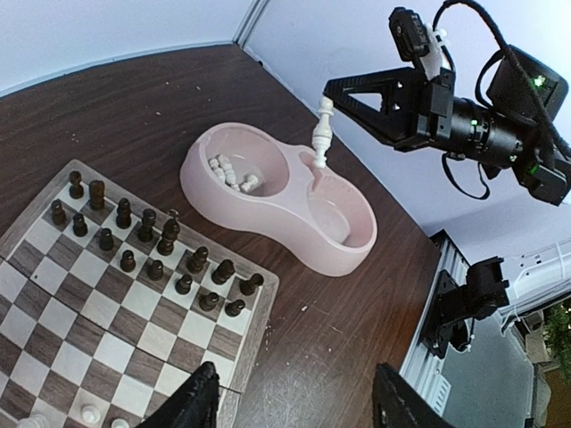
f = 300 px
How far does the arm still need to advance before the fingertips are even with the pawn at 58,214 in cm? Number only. 15.1
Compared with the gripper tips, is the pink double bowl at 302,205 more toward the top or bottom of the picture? top
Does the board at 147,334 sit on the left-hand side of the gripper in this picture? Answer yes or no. yes
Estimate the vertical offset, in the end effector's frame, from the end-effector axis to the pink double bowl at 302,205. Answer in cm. 5.4 down
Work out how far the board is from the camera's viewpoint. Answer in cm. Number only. 24.2
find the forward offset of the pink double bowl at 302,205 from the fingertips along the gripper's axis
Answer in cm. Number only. 30.4
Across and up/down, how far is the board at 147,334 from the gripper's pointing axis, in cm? 13.7 left / 10.7 down
